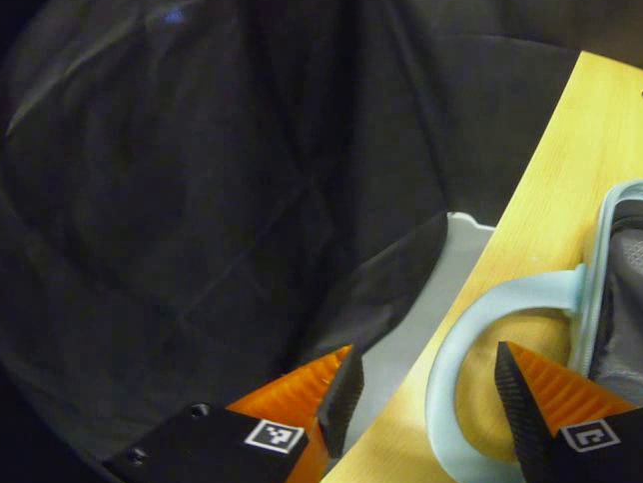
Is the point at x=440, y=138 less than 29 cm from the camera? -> nope
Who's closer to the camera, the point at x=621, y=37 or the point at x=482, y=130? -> point at x=621, y=37
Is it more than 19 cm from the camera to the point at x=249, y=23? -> yep
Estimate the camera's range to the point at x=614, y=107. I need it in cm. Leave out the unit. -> 21
